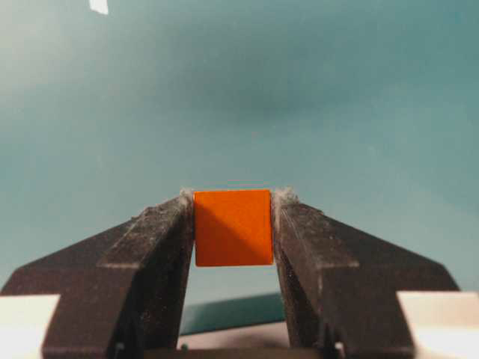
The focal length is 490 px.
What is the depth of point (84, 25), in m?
0.336
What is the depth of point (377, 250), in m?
0.095
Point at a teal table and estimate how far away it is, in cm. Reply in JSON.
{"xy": [337, 97], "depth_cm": 32.4}
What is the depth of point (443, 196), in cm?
31.7
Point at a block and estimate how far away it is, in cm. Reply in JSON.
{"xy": [233, 226], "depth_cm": 15.4}
